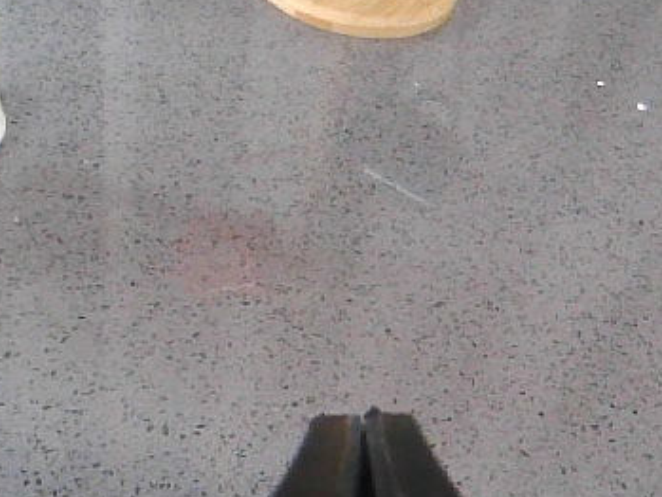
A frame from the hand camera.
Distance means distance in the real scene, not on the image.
The straight-line distance between the point at 587,367 and the point at 630,397 is 2.1 cm.
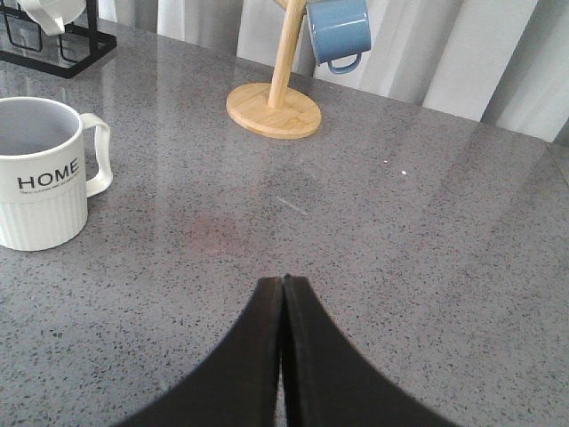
The straight-line distance between the point at 561,74 and the point at 479,133 is 13.7 cm.
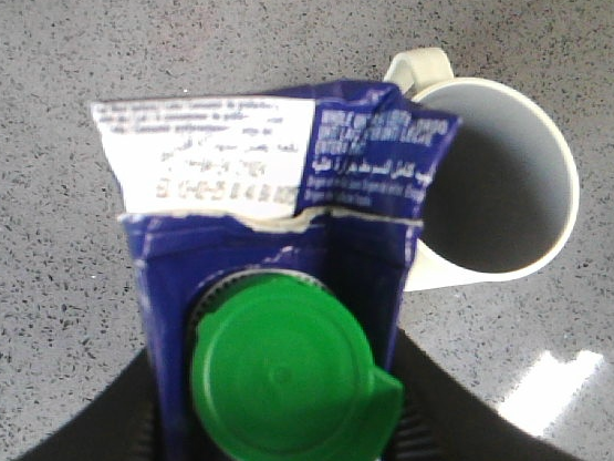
The straight-line distance between the point at 116,444 and the point at 487,63 is 32.4 cm.
